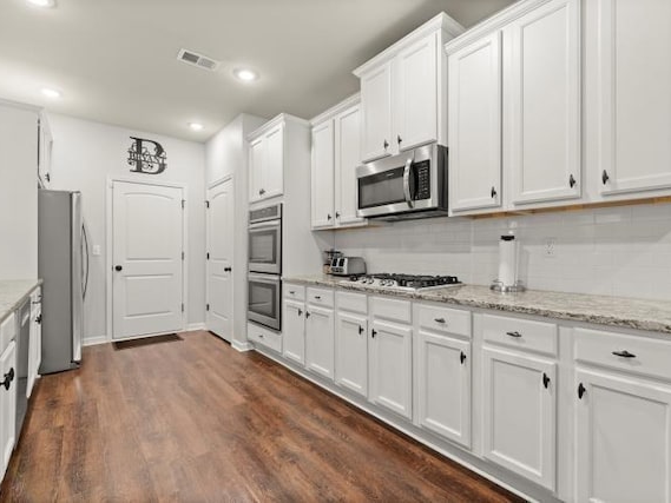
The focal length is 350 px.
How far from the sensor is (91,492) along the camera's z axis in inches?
69.3

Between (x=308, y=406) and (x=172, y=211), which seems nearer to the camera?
(x=308, y=406)

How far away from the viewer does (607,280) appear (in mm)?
1862

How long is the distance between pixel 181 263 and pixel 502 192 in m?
4.47

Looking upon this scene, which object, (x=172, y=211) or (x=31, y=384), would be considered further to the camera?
(x=172, y=211)

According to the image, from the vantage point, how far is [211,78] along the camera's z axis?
337cm

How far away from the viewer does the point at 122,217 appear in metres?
4.73

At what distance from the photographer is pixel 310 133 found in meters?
3.78

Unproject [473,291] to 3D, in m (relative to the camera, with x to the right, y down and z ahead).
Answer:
(0.85, 0.25, 2.15)

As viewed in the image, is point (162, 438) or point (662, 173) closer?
point (662, 173)

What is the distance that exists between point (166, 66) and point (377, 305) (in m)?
2.77

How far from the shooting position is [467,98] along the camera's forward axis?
2181 millimetres

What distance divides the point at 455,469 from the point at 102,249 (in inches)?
184

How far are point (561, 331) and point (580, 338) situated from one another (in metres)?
0.07

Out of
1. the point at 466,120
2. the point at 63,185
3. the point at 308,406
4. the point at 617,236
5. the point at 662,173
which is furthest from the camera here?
the point at 63,185

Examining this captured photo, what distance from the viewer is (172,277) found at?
508 cm

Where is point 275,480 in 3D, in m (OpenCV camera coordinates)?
(-0.31, 1.18, 1.83)

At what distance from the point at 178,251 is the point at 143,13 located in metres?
3.26

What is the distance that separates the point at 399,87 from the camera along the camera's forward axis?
256cm

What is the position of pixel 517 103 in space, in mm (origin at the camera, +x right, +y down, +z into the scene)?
(1019, -831, 1953)

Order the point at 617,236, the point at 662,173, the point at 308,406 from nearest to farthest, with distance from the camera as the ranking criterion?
the point at 662,173 → the point at 617,236 → the point at 308,406

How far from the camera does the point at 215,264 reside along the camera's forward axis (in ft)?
16.2

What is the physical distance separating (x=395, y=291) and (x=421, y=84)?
4.67 ft
